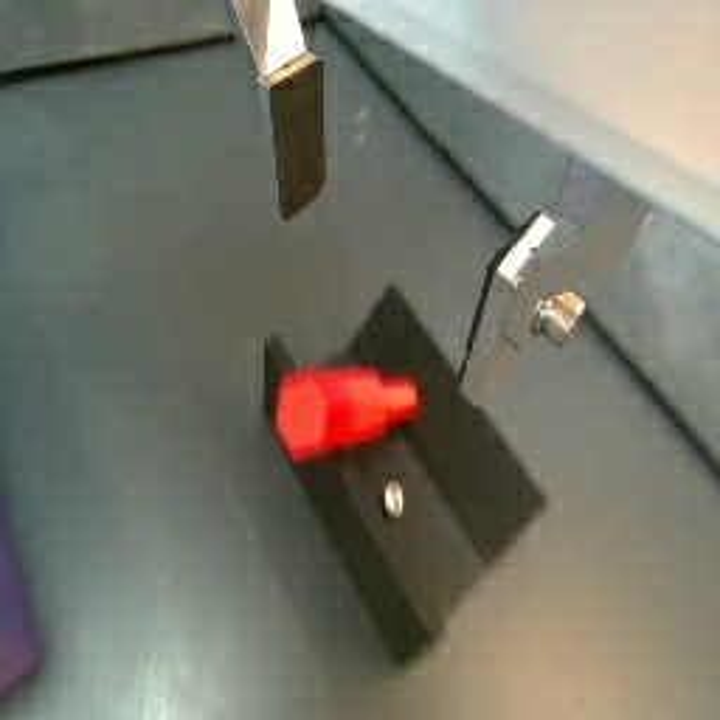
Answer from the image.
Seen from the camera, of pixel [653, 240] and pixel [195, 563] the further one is pixel [653, 240].
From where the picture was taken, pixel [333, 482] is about 19.0 cm away.
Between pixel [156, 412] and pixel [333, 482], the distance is 10.4 cm.
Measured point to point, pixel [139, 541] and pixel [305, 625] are 8.1 cm apart.
